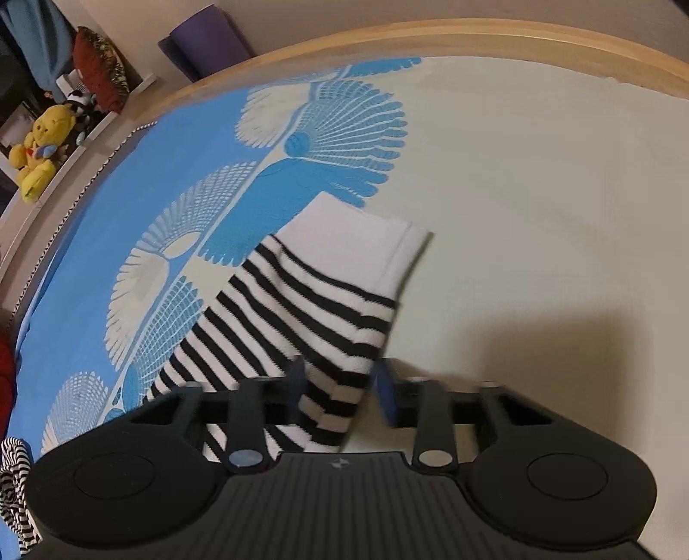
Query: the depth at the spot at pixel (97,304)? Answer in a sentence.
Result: The spot at pixel (97,304) lies at roughly 34.5 cm from the camera.
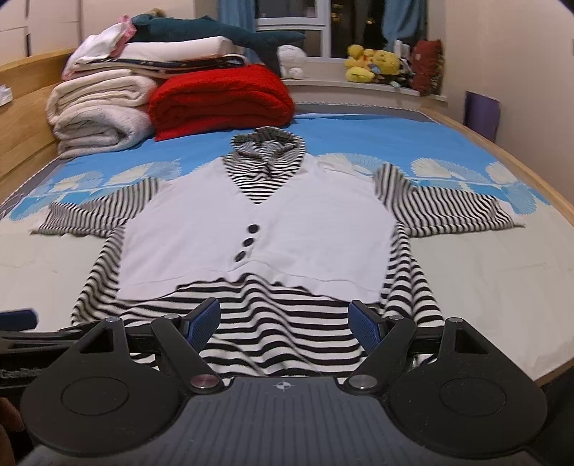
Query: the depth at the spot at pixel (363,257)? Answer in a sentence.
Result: The spot at pixel (363,257) lies at roughly 37.0 cm from the camera.
